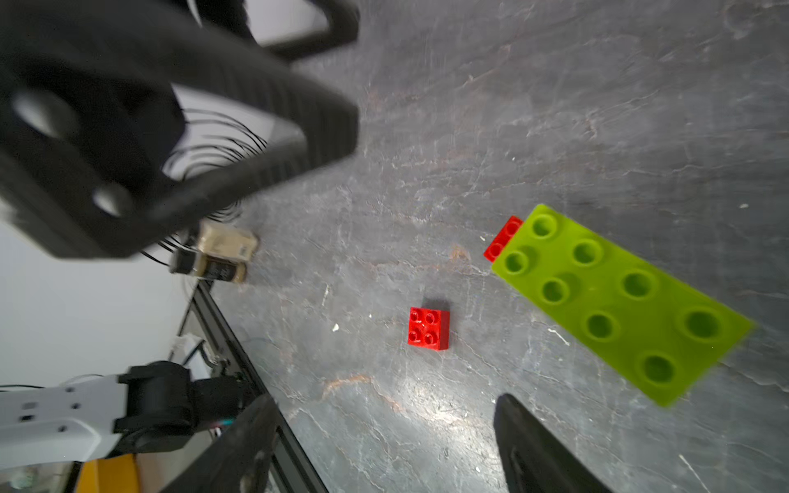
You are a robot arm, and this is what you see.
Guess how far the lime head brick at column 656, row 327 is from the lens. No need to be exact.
The depth is 8 cm.
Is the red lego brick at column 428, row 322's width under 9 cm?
Yes.
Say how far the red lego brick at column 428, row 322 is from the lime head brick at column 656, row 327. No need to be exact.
Around 17 cm.
